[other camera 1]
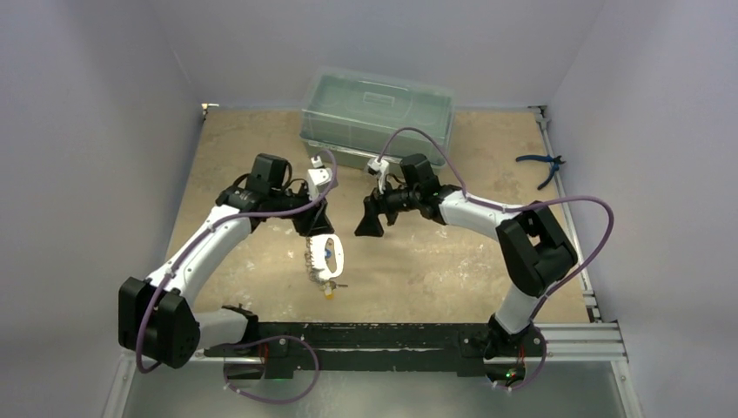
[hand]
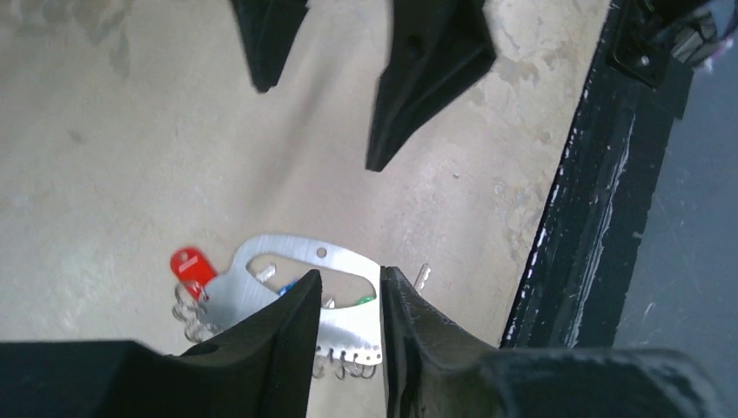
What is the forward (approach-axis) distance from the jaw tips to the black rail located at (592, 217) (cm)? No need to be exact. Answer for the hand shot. 16
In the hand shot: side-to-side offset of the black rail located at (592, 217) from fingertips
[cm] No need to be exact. right 22
